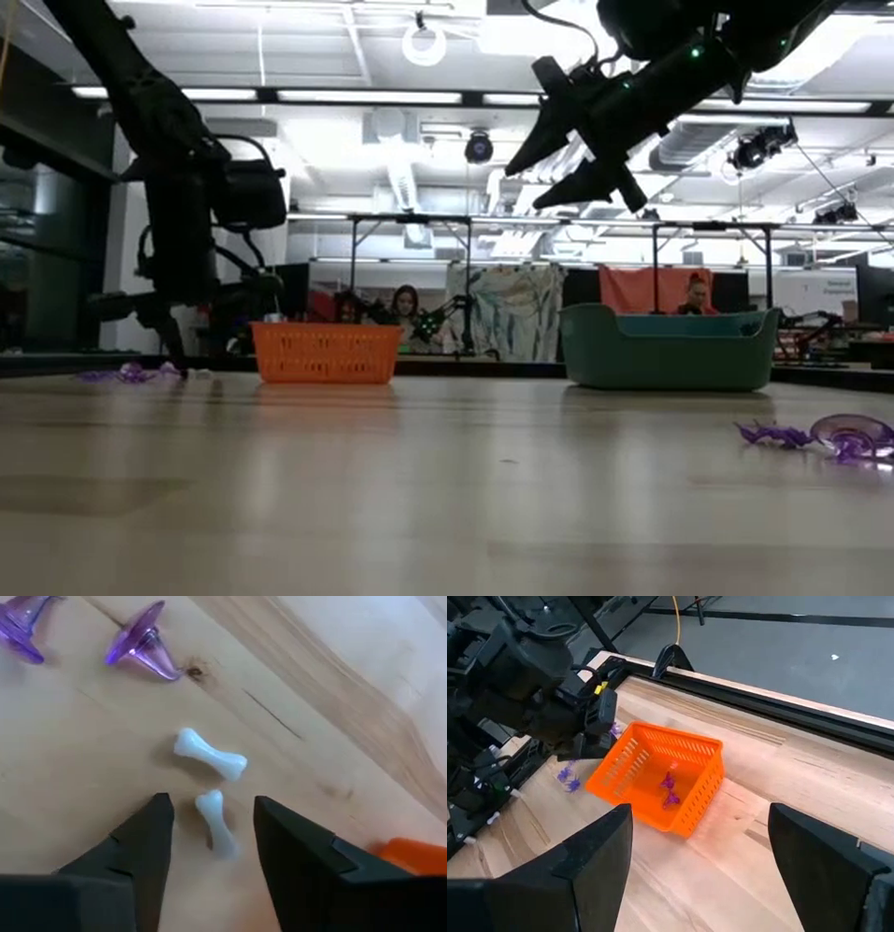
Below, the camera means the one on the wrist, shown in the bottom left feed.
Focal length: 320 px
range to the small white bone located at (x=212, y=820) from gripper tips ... 3 millimetres
